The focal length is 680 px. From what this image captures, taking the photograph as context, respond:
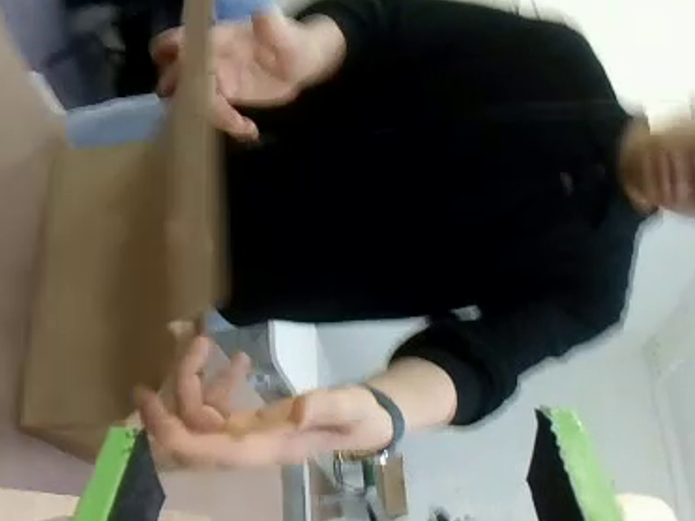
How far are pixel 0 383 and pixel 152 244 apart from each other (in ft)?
0.489

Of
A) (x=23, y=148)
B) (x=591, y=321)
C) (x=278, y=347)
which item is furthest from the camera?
(x=278, y=347)

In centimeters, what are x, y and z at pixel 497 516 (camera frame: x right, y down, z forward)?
(81.4, 138.4, 344.6)

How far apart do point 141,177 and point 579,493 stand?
464 millimetres

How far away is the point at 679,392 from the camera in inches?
148.90

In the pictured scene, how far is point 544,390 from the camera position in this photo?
4.015m

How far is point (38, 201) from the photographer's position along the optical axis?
0.476 m

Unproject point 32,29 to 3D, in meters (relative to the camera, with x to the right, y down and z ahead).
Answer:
(-0.879, -0.646, 1.685)

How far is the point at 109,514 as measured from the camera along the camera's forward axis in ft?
0.341

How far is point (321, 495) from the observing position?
89.32 inches

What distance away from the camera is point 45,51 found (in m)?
1.765

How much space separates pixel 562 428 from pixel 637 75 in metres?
3.408

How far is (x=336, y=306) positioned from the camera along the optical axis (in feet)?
2.990

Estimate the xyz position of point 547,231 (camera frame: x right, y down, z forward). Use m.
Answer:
(0.243, -0.035, 0.799)

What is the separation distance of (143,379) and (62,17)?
1.795 metres

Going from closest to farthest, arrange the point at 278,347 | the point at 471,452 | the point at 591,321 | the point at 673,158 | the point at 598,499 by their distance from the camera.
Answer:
the point at 598,499 → the point at 673,158 → the point at 591,321 → the point at 278,347 → the point at 471,452

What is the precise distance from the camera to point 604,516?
0.101 m

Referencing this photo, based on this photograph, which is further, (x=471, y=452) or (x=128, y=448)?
(x=471, y=452)

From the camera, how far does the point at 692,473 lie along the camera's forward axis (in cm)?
348.2

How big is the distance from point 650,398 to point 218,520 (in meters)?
3.708

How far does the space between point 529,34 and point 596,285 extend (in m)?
0.325

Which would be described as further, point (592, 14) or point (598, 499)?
point (592, 14)
